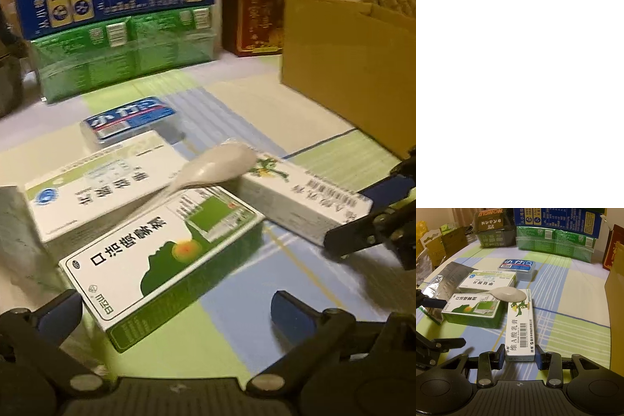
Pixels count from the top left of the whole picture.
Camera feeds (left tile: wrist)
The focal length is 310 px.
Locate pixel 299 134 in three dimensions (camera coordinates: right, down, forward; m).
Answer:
(0.095, -0.075, 0.305)

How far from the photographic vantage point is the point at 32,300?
136mm

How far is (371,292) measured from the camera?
0.177 meters

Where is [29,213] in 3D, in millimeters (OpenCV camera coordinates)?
(-129, 3, 199)

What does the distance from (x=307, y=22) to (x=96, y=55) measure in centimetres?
26.5

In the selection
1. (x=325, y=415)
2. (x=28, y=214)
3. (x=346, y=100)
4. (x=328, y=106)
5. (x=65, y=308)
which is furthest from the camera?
(x=328, y=106)

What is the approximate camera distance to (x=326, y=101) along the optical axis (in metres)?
0.342

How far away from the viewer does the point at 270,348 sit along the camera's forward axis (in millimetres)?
154

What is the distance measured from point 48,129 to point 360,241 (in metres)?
0.326

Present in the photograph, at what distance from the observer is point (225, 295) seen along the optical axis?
179mm

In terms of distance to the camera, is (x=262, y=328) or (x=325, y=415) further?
(x=262, y=328)

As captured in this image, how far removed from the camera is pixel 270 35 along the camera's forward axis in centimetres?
45.1

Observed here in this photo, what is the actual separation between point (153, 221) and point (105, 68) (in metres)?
0.290

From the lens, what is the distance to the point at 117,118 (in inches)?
10.32

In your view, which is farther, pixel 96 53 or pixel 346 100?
pixel 96 53

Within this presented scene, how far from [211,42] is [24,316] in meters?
0.452

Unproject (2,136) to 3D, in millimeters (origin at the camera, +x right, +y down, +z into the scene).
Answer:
(-246, -90, 308)

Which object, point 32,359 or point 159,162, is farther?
point 159,162

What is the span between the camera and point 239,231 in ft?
0.579

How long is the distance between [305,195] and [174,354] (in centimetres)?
12.8

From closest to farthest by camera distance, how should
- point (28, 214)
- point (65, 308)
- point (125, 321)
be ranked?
point (65, 308) → point (125, 321) → point (28, 214)

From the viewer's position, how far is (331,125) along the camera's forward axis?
0.323 m
